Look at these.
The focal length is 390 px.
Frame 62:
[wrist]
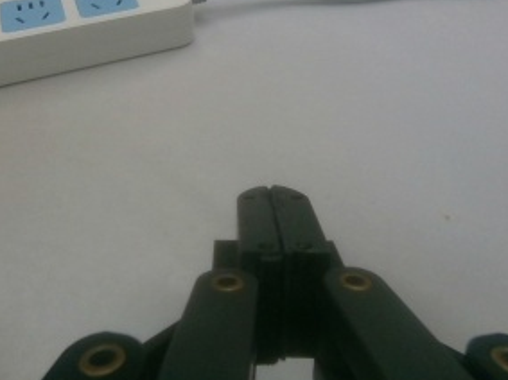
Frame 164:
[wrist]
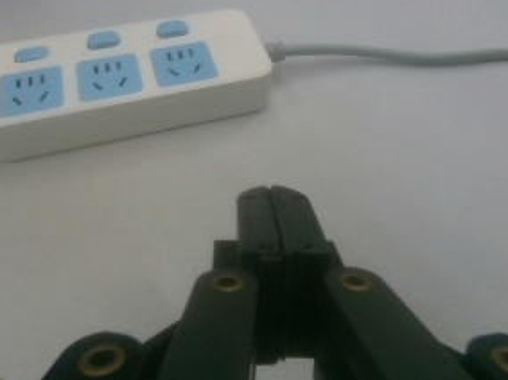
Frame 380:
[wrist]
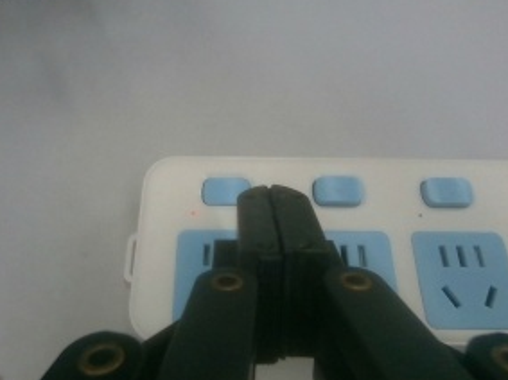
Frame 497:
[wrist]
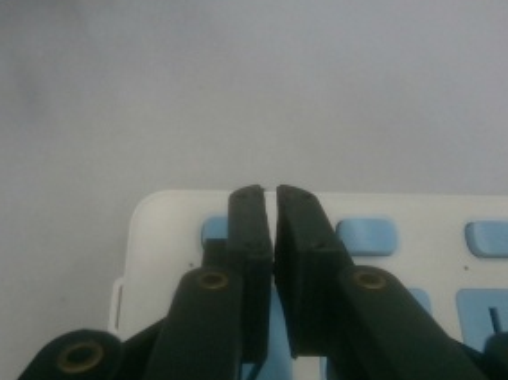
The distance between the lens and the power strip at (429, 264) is 122 mm.
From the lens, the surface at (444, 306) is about 118 mm away.
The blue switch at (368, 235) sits 122 mm from the camera.
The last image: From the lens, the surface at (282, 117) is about 173 mm away.
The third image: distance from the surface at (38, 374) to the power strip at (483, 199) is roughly 182 mm
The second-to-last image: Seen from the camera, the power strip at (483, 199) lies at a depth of 152 mm.
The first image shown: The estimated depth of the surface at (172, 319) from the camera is 150 mm.
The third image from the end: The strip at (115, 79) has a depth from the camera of 212 mm.
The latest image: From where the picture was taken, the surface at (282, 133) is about 170 mm away.
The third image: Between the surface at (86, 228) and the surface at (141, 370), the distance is 125 mm.
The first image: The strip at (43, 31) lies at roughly 208 mm from the camera.
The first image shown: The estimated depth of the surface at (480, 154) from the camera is 212 mm.
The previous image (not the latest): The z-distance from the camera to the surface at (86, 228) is 167 mm.
